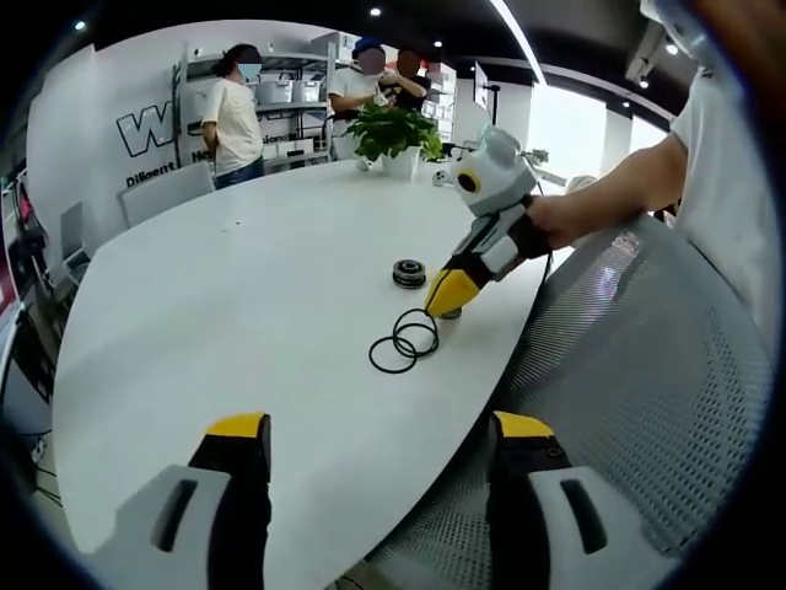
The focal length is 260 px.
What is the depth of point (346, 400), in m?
0.196
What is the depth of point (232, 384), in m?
0.195
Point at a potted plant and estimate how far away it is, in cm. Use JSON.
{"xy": [391, 129], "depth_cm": 77.2}
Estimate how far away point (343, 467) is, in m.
0.151
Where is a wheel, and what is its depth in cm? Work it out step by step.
Pixel: (408, 274)
Edges: (392, 274), (425, 274)
Span in pixels = 425 − 392 = 33 px
Physical span ≈ 4.1 cm
Distance = focal length × physical span / span in pixels = 260 × 4.1 / 33 = 32.3 cm
